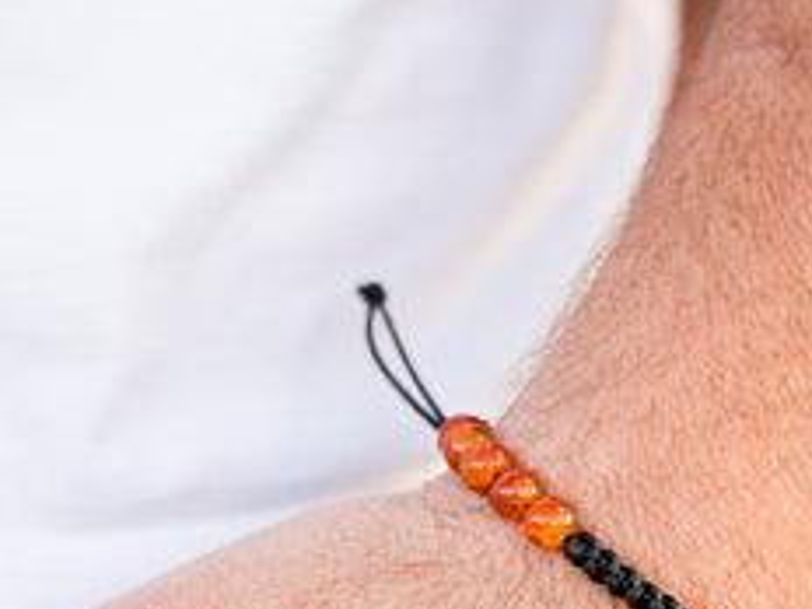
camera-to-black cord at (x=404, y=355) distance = 0.360 m
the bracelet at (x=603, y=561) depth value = 0.332 m
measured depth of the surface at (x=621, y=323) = 0.342 m
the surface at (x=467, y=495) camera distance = 0.342 m
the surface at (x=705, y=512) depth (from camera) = 0.336 m
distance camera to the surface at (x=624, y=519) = 0.336 m
